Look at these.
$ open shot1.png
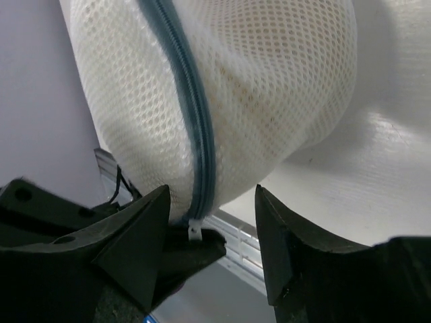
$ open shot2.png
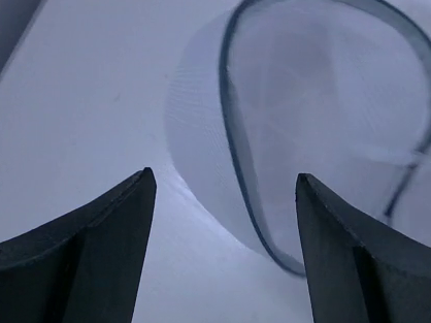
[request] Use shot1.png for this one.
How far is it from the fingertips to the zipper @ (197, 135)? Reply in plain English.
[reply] Estimated at 4.3 cm.
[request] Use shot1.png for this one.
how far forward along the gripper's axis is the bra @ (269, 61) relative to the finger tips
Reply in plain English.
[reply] Estimated 4.0 cm.
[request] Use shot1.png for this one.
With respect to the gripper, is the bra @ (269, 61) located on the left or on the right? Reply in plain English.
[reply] Right for the bra @ (269, 61).
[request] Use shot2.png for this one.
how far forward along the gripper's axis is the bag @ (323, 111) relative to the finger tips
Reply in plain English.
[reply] I'd say 13.9 cm.
